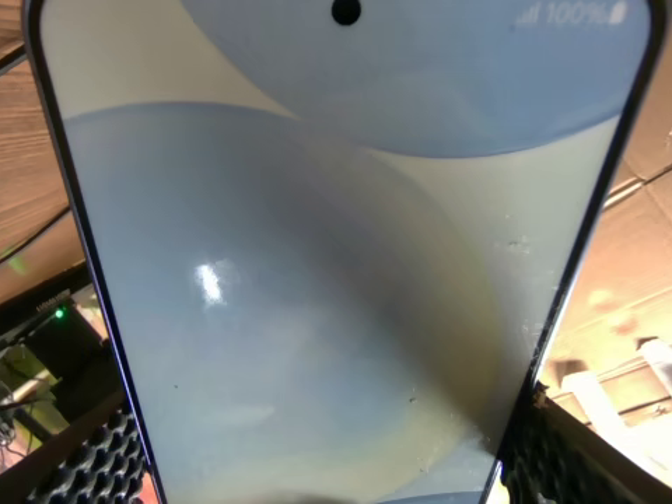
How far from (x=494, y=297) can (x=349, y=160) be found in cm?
3.2

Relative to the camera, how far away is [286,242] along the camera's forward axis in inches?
2.65

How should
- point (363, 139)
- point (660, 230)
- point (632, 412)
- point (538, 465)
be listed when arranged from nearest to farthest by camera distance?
point (363, 139) → point (538, 465) → point (660, 230) → point (632, 412)

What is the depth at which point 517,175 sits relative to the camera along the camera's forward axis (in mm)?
63

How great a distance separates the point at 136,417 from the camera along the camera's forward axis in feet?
0.27

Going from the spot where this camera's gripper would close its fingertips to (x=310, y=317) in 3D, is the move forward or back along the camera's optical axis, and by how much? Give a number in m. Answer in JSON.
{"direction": "back", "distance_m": 0.021}

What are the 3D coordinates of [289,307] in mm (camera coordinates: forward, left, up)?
(73, 8, -9)

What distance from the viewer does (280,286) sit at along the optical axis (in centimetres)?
7.1

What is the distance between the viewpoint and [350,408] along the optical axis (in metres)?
0.08

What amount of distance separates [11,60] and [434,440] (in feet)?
0.67

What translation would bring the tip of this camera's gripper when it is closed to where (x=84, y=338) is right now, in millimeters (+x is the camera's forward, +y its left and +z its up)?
(362, 256, -56)

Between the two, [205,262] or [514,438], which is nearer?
[205,262]

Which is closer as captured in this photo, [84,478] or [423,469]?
[84,478]

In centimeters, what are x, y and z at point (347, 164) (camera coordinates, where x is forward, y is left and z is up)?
(6.2, -0.2, 1.2)

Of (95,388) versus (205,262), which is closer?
(205,262)

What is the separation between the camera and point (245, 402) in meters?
0.08

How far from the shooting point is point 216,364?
7.8 centimetres

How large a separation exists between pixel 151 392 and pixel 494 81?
7.4 centimetres

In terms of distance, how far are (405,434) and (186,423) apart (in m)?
0.04

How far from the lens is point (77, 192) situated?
6.2 cm

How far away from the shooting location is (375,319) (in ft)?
0.24

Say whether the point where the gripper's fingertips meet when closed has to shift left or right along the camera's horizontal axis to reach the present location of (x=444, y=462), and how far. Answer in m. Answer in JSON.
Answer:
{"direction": "right", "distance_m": 0.028}

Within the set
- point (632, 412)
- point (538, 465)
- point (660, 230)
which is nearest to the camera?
point (538, 465)

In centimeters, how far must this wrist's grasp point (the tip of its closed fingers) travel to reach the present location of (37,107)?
21.0

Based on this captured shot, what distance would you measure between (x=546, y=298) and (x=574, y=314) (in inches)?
36.77

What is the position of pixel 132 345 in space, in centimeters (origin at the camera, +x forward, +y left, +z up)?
(7.5, 3.5, -1.6)
